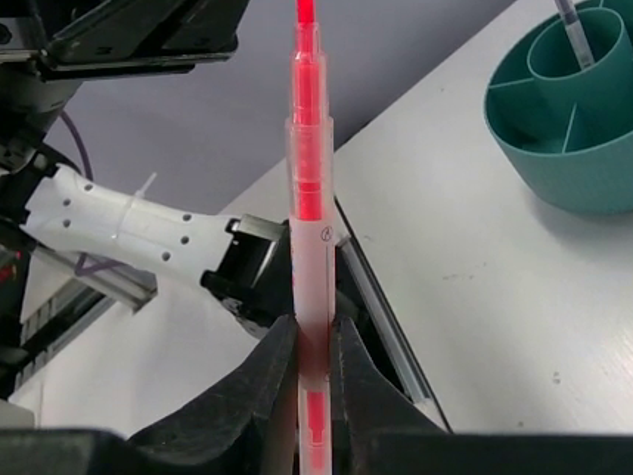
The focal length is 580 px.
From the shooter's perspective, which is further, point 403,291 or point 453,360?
point 403,291

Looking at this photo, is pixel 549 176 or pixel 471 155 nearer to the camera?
pixel 549 176

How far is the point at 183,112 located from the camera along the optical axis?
26.84 inches

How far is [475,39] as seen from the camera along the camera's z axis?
0.645 m

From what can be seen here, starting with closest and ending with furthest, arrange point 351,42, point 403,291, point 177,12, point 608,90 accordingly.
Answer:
1. point 177,12
2. point 608,90
3. point 403,291
4. point 351,42

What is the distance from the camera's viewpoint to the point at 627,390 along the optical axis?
0.355 metres

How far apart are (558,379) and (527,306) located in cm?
6.4

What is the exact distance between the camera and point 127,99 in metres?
0.657

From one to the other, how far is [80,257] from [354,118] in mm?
386

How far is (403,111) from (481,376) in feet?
1.119

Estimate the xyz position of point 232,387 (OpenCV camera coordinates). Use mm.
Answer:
(-14, 25, 96)

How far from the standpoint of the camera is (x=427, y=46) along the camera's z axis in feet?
2.300

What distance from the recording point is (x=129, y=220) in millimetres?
470

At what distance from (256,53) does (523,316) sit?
417mm

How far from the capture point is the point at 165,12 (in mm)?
143

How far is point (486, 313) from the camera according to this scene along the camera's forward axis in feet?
1.480

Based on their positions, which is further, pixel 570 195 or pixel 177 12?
pixel 570 195

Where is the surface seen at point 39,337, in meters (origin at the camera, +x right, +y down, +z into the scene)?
(-0.450, 0.162, 0.946)

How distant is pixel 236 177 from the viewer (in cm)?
75.2

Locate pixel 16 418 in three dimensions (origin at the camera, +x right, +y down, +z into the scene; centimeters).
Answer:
(-40.7, 24.6, 78.7)

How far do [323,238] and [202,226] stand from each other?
1.104 feet

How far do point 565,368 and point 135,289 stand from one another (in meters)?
0.568

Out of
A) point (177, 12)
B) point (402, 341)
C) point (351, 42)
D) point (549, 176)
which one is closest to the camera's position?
point (177, 12)
